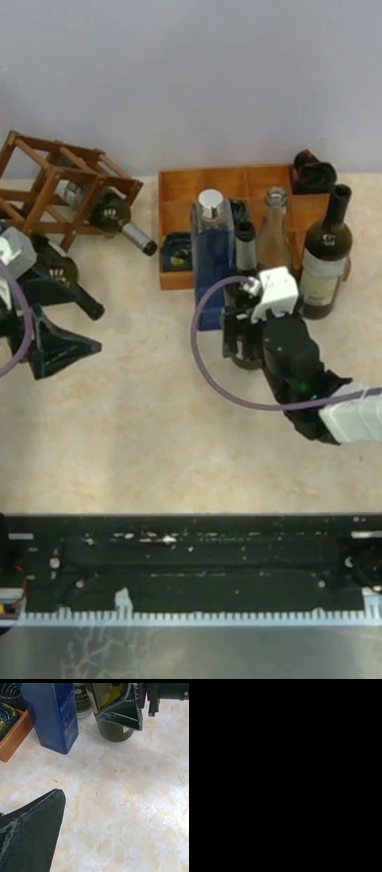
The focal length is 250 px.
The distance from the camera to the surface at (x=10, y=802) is 46.6 cm.
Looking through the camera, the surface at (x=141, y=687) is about 30.3 cm away.
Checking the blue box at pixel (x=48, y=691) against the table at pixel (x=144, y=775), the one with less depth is the blue box.
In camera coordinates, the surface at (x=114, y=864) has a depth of 42.1 cm.
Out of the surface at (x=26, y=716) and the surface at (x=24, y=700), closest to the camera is the surface at (x=24, y=700).
